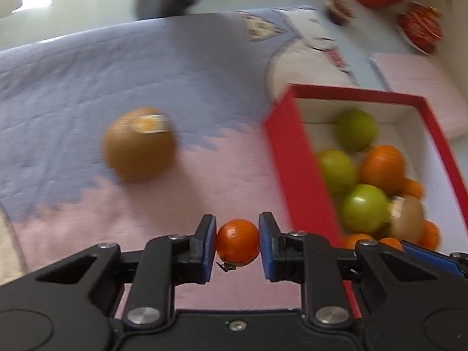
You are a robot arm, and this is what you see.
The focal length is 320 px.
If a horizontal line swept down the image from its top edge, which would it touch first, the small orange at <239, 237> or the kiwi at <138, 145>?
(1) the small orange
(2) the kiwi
(2)
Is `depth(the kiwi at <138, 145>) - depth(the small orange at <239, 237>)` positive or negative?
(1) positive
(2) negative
(1)
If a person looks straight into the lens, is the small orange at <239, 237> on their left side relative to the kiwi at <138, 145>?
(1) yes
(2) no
(1)
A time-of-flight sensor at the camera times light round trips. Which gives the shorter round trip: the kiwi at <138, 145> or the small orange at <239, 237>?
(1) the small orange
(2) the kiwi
(1)
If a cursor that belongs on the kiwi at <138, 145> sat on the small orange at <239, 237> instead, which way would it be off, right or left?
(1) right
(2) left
(1)
